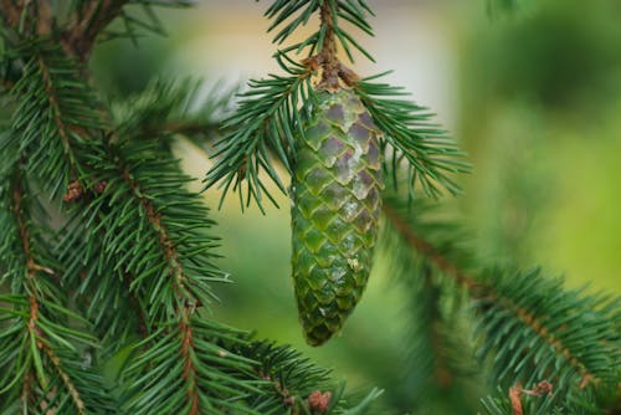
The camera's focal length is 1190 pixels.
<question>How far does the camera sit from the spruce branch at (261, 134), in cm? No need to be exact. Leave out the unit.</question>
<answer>46</answer>
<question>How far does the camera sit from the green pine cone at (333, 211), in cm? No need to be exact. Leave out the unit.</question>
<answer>46</answer>
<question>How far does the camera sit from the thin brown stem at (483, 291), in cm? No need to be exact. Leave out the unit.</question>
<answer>60</answer>
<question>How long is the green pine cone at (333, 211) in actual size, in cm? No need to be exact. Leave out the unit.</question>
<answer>10</answer>
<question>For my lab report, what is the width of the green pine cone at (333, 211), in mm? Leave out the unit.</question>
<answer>34</answer>
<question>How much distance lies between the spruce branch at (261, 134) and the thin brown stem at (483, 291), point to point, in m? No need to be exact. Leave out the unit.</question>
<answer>0.18</answer>
